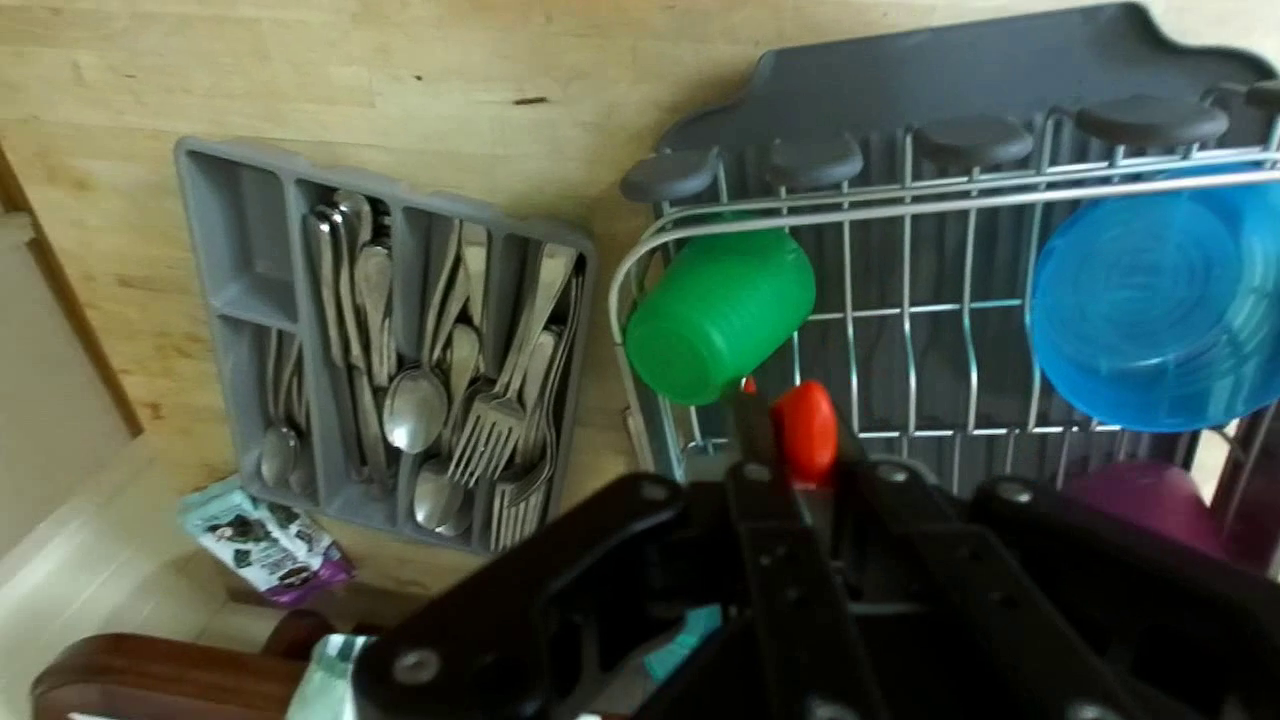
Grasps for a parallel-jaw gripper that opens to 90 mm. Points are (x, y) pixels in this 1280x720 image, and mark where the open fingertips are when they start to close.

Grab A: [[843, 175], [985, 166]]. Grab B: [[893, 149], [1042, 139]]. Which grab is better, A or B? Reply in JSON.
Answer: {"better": "B", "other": "finger_hits_object"}

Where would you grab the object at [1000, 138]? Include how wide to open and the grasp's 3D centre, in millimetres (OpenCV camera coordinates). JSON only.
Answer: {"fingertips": [[964, 95], [967, 179]], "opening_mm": 33, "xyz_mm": [127, -89, 292]}

